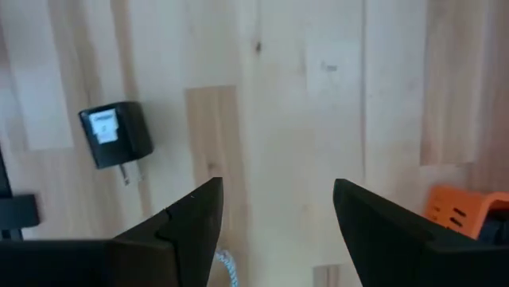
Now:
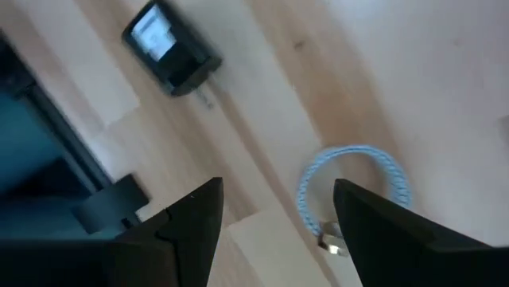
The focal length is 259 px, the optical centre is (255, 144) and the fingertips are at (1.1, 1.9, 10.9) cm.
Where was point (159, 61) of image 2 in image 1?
[100, 145]
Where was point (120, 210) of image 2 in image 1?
[8, 221]
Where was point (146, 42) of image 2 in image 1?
[96, 128]
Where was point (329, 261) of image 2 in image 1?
out of view
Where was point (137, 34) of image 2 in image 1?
[92, 120]
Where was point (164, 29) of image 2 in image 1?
[115, 126]
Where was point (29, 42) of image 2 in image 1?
out of view
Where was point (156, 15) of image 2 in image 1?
[113, 115]
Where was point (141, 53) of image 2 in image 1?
[89, 132]
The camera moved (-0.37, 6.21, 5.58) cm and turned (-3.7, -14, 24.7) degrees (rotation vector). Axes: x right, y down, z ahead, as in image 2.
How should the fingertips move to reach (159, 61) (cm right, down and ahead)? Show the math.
Same point in image 1: (100, 145)
Lens distortion: small
Without the rotation = (100, 145) rotated by (3.7, 14, -24.7) degrees = (184, 175)
Disparity in y = 175 - 61 = 114 px
Pixels from centre = 175 - 144 = 31 px
Depth = (focal length * move down - pixels from centre * move ahead) / disparity = (259 * 6.21 - 31 * 5.58) / 114 = (1608.39 - 172.98) / 114 = 1435.41 / 114 = 12.6 cm
Right of the camera = (x - centre x) * depth / focal length = (159 - 255) * 12.6 / 259 = -4.7 cm
Down from the camera = (y - centre y) * depth / focal length = (61 - 144) * 12.6 / 259 = -4.0 cm
From the fingertips = (right, down, depth) - fingertips = (-4.7, -4.0, 12.6) - (1.1, 1.9, 10.9) = (-5.8, -5.9, 1.7) cm
If I closed now, would that point be between the fingertips? no
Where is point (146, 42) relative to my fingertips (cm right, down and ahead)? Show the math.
Same point in image 1: (96, 128)
Lens distortion: small
Without the rotation = (96, 128) rotated by (3.7, 14, -24.7) degrees = (175, 162)
Disparity in y = 162 - 42 = 120 px
Pixels from centre = 162 - 144 = 18 px
Depth = (focal length * move down - pixels from centre * move ahead) / disparity = (259 * 6.21 - 18 * 5.58) / 120 = (1608.39 - 100.44) / 120 = 1507.95 / 120 = 12.6 cm
Right of the camera = (x - centre x) * depth / focal length = (146 - 255) * 12.6 / 259 = -5.3 cm
Down from the camera = (y - centre y) * depth / focal length = (42 - 144) * 12.6 / 259 = -5.0 cm
From the fingertips = (right, down, depth) - fingertips = (-5.3, -5.0, 12.6) - (1.1, 1.9, 10.9) = (-6.4, -6.9, 1.7) cm
If I closed now, would that point be between the fingertips? no
